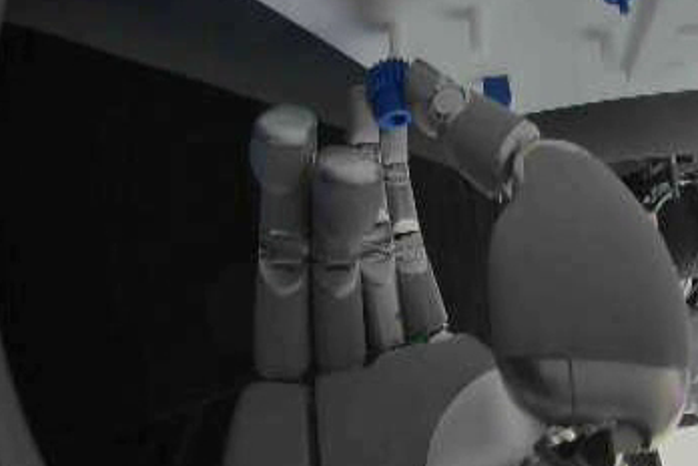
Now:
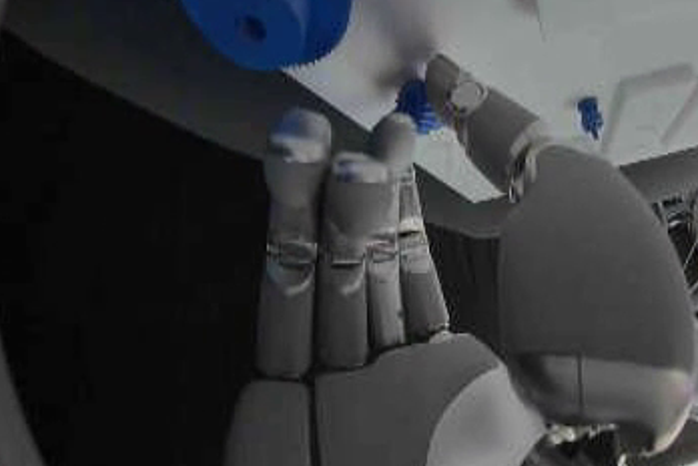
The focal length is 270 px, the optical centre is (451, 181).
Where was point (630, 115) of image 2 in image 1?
out of view
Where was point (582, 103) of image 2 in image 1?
out of view
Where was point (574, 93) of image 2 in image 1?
out of view
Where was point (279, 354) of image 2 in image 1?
on the gripper
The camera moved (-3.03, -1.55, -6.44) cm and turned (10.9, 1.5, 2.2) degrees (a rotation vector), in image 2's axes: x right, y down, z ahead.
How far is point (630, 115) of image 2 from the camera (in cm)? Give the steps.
In image 1: out of view, so can't triangulate
Estimated depth ~ 16.0 cm
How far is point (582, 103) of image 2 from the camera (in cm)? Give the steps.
In image 1: out of view, so can't triangulate
Estimated depth ~ 15.8 cm
